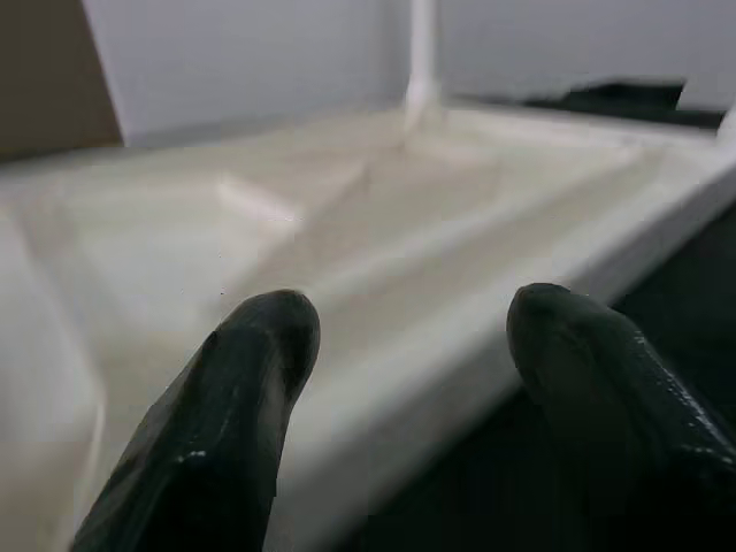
Tell me whether the point at column 520, row 304 is closer to the camera than the point at column 591, row 323.
No.
Tell me whether the point at column 306, row 334 is closer to the camera than the point at column 268, row 365.
No.
Tell me whether the point at column 604, row 373 is closer to the camera than the point at column 308, row 339.
Yes.
Straight-line distance, the point at column 308, row 339 to the point at column 268, row 365?
Approx. 2.4 centimeters.
